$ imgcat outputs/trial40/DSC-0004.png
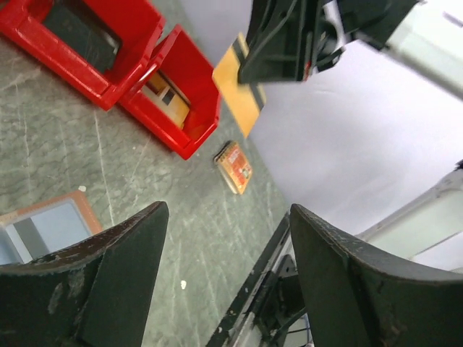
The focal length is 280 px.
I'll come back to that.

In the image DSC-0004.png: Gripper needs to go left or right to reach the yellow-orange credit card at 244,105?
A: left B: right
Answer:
B
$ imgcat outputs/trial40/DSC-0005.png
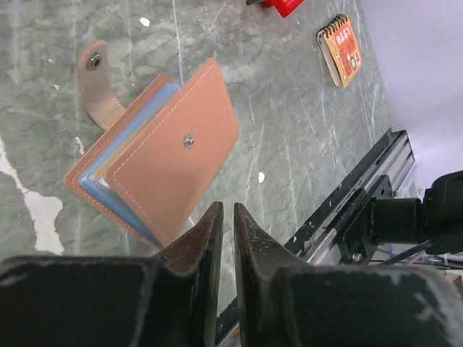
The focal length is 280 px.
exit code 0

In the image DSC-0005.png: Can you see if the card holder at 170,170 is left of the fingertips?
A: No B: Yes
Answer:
B
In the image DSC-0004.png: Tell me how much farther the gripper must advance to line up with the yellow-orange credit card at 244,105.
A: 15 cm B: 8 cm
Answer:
A
